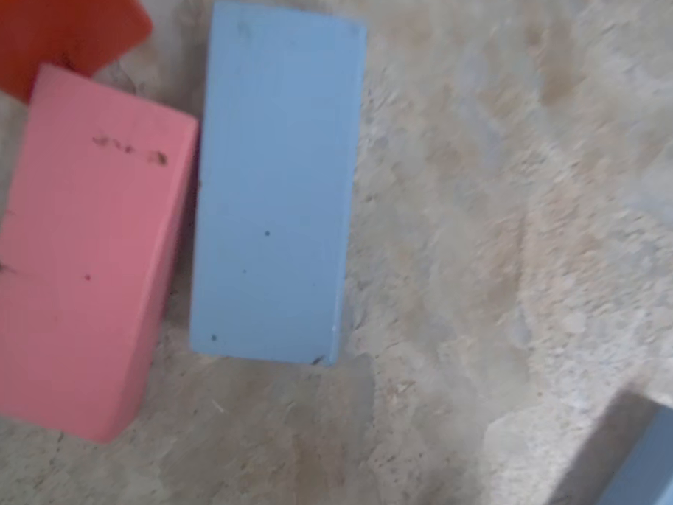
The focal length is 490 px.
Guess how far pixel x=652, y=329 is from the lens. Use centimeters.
10.7 centimetres.
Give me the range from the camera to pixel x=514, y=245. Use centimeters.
10.6 centimetres.
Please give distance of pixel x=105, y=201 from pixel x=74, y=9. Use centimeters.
2.9 centimetres.
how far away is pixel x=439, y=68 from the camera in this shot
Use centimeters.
10.6 centimetres.
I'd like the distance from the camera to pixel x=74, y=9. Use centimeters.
8.7 centimetres.
